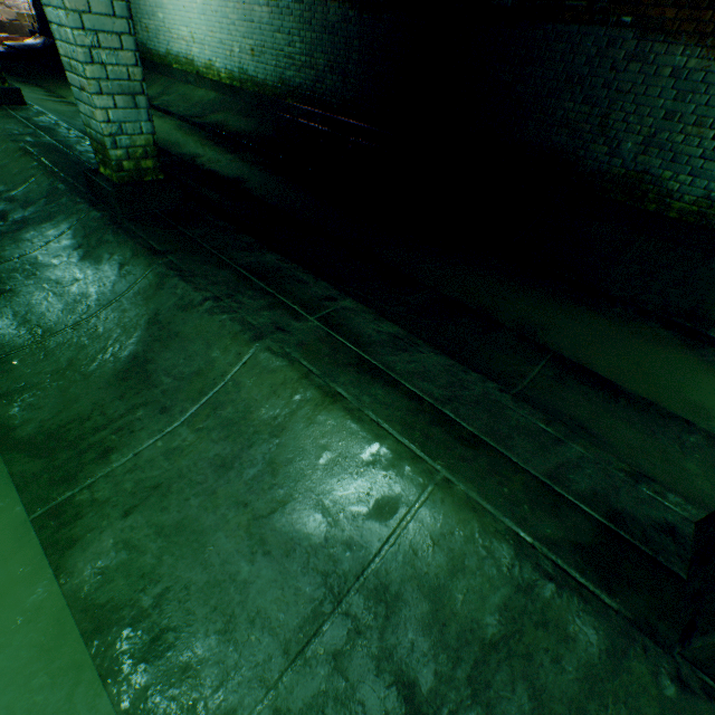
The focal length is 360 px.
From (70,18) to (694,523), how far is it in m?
4.69

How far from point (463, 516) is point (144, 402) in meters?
1.82

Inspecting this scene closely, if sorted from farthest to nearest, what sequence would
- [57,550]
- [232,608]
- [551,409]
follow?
1. [551,409]
2. [57,550]
3. [232,608]

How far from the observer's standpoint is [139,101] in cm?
294

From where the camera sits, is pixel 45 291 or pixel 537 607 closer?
pixel 537 607

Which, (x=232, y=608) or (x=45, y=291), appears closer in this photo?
(x=232, y=608)

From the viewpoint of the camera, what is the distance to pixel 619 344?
349cm

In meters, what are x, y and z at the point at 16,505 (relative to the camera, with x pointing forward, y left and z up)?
(1.76, 1.68, -0.73)

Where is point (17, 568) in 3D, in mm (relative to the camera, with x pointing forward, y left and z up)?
(1570, 1494, -925)

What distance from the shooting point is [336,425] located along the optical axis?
5.92ft

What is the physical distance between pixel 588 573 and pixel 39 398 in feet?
9.45

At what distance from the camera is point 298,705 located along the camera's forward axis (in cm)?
124

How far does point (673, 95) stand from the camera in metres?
4.05

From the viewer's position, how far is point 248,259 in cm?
289

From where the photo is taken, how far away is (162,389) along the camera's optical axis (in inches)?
83.7

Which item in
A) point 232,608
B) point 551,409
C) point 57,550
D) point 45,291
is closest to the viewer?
point 232,608

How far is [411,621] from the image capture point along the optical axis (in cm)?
137

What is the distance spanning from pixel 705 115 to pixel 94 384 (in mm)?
6404

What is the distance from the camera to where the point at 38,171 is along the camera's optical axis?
12.6ft

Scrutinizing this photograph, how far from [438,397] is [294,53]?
8.42 meters

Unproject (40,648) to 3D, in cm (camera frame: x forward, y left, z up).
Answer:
(139, 123, -113)

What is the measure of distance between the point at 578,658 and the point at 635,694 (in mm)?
169

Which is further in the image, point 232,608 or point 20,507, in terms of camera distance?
point 20,507
